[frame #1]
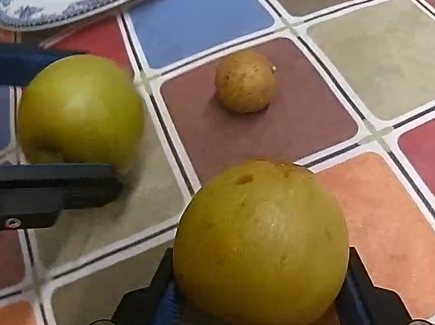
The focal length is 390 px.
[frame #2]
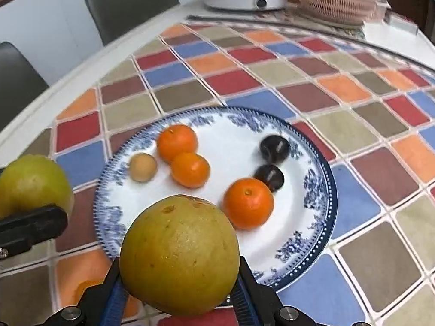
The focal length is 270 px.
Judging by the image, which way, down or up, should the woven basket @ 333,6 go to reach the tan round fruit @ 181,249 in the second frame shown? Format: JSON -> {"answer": "down"}
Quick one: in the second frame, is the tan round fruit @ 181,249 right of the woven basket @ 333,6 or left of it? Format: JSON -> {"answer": "left"}
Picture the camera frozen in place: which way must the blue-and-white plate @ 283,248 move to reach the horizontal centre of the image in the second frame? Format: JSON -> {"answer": "left"}
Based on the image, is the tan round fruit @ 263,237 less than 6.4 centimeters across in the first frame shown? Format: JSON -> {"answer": true}
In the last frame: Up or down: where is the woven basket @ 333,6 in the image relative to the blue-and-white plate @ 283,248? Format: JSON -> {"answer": "up"}
